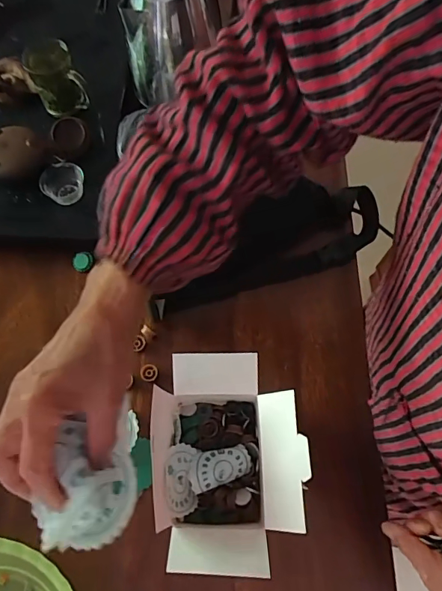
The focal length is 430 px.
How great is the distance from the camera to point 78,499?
0.859 feet

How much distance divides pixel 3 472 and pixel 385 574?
15.95 inches

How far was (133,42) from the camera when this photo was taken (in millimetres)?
588

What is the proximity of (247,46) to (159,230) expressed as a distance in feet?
0.450

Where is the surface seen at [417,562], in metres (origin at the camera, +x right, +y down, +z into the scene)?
(0.174, 0.237, 0.390)

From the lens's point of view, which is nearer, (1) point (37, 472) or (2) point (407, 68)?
(2) point (407, 68)

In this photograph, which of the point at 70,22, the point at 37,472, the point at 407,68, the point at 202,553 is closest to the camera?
the point at 407,68

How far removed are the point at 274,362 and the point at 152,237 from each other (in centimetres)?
32.9

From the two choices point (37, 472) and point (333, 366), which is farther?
point (333, 366)

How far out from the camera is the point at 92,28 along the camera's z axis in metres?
0.707

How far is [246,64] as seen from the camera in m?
0.284

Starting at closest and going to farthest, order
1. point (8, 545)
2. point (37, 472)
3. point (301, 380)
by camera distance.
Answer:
point (37, 472), point (8, 545), point (301, 380)

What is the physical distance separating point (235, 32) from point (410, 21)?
128 millimetres

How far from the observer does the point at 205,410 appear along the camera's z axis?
1.647 ft

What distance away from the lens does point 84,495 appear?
261 mm

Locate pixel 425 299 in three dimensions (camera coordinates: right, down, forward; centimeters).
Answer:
(12.4, 0.3, 26.8)

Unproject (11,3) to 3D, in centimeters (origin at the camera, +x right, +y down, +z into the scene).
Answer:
(-36.5, -50.8, 71.8)

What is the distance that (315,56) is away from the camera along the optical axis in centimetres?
25.1

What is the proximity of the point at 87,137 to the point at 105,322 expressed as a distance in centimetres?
42.1

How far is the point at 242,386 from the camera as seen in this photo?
0.459 m

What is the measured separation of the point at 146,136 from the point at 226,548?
1.169ft

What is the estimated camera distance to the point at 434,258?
0.245m

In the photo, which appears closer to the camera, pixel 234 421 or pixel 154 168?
pixel 154 168
